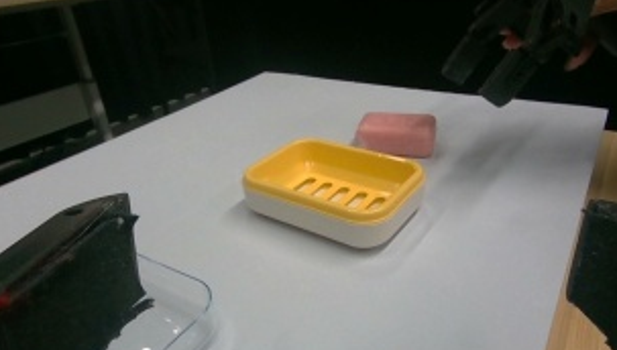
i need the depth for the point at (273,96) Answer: 64.4 centimeters.
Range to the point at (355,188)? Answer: 37.3 centimeters.
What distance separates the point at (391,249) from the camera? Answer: 31.3 centimeters.
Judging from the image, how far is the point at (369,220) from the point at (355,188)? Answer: 8.2 centimeters.
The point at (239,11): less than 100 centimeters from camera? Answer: Nope.
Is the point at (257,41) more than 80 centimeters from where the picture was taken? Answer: Yep.
